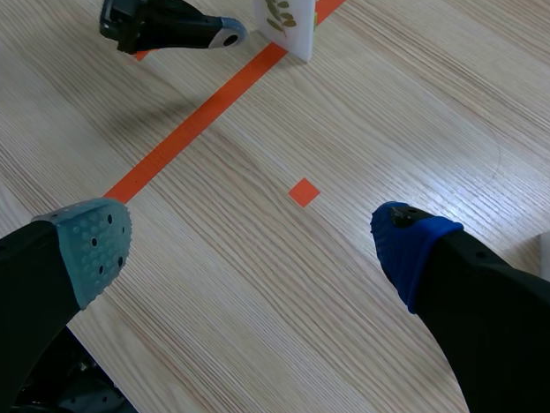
Seen from the camera, the spot at (280, 380) lies at a depth of 0.261 metres.
Along the camera's viewing axis, the spot at (425, 58) is 0.326 metres out.
From the viewpoint of this photo, the spot at (544, 194) is 0.287 metres away.
From the lens, the spot at (54, 153) is about 0.316 metres away.
In this image, the depth of the spot at (282, 9) is roughly 0.285 metres.
The range from the camera to the spot at (246, 235) is 0.290 metres.
From where the picture was taken, the spot at (400, 84) is about 0.320 metres away.
distance from the spot at (280, 380) to the spot at (282, 9) is roughly 0.298 metres
